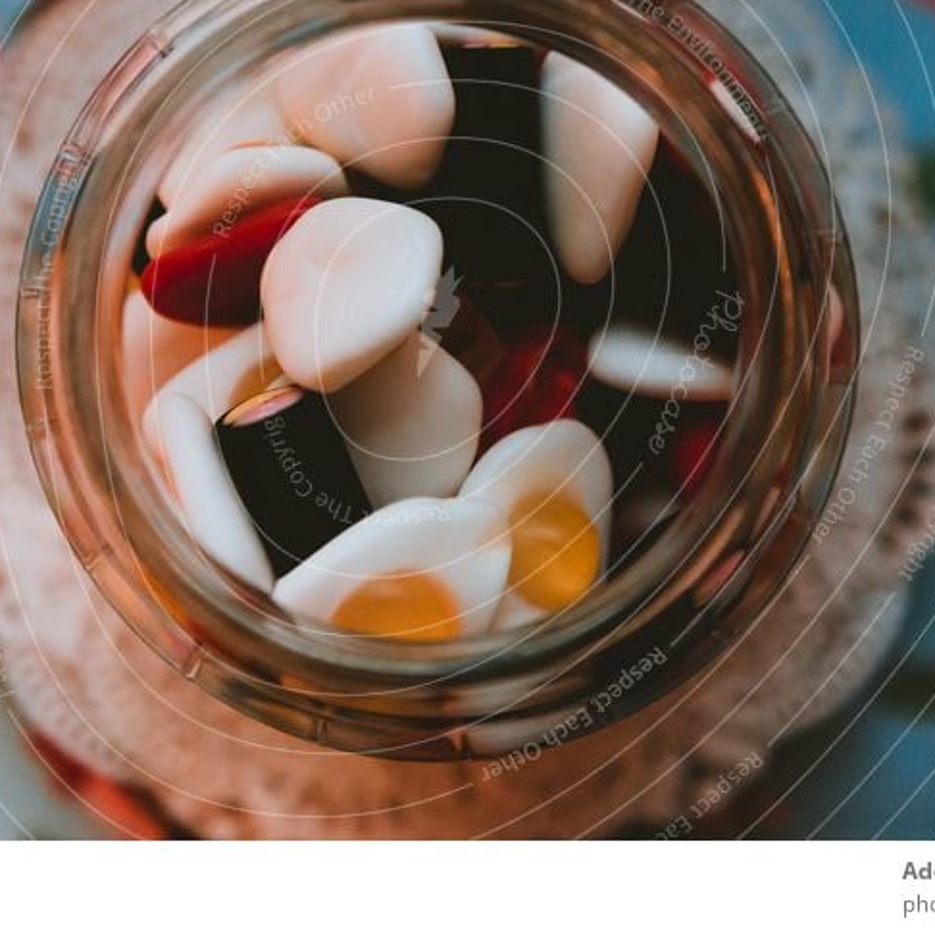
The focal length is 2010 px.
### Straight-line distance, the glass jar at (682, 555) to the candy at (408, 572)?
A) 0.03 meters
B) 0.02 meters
A

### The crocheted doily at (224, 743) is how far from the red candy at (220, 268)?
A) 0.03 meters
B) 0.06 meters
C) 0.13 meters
B

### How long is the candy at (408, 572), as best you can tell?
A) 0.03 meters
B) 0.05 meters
A

